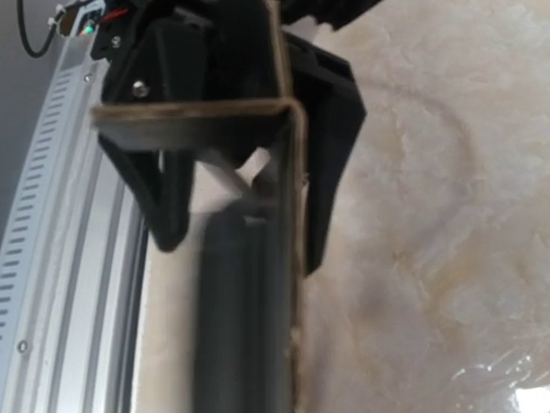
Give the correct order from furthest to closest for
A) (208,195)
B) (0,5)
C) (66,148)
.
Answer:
(0,5) > (66,148) > (208,195)

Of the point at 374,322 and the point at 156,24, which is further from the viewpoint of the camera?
the point at 374,322

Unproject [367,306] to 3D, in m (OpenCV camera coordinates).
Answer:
(0.057, 0.062, 0.338)

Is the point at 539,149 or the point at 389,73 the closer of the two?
the point at 539,149

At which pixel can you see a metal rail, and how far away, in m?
(39, 254), 0.439 m

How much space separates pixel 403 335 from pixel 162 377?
158 millimetres

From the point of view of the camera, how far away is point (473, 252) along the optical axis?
0.335 meters

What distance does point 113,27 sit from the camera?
1.839 feet

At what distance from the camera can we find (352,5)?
0.195 meters

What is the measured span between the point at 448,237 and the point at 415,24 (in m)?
0.206

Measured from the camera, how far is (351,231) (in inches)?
14.54

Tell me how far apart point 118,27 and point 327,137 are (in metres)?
0.414

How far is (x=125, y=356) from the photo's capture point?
0.370 meters

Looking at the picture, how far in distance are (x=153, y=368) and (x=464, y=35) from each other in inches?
13.83

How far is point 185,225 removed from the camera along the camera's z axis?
0.182 metres

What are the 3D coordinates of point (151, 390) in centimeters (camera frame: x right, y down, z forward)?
(-8.1, 12.1, 35.1)

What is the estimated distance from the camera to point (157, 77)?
19.5cm

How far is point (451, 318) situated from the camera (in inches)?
12.54
